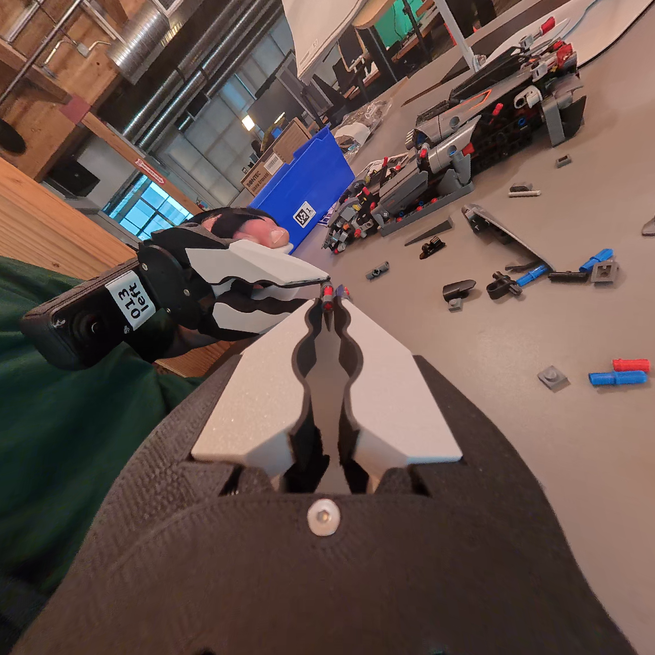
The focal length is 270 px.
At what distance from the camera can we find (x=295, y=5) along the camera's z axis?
1.347 ft

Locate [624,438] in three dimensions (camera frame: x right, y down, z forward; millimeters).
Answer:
(111, 42, 102)

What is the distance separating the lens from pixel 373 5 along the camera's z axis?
0.335m

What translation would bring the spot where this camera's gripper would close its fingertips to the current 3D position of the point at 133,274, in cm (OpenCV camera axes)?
(-15.4, -2.8, 6.6)

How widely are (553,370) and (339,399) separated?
0.136 m

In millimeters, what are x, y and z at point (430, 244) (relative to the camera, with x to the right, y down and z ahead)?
(92, -74, 246)

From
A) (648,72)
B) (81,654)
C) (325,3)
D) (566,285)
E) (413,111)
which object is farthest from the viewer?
(413,111)

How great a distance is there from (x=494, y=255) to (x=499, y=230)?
0.71 inches

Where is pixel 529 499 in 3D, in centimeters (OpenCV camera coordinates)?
(4.1, 3.5, 5.6)

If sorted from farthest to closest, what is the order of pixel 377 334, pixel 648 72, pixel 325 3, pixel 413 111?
pixel 413 111
pixel 325 3
pixel 648 72
pixel 377 334

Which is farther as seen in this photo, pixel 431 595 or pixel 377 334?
pixel 377 334

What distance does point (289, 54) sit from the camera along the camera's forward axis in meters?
1.414

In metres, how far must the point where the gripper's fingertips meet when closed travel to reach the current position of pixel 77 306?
0.160

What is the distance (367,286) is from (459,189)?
0.123 m

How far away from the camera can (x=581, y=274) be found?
142mm

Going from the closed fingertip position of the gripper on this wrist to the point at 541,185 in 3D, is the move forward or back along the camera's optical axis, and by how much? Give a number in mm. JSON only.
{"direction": "forward", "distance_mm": 51}

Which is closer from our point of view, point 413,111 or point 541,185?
point 541,185

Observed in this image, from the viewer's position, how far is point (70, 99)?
364.6 centimetres

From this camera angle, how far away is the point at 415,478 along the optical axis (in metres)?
0.060

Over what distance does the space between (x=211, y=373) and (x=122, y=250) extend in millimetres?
393

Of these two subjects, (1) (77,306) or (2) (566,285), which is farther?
(1) (77,306)

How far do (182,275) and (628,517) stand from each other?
0.841ft

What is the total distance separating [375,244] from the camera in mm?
331

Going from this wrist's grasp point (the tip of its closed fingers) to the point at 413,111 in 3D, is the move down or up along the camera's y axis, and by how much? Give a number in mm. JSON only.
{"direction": "up", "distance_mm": 419}

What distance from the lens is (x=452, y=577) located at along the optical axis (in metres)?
0.043

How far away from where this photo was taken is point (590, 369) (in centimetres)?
12.1

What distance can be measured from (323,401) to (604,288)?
18.7 centimetres
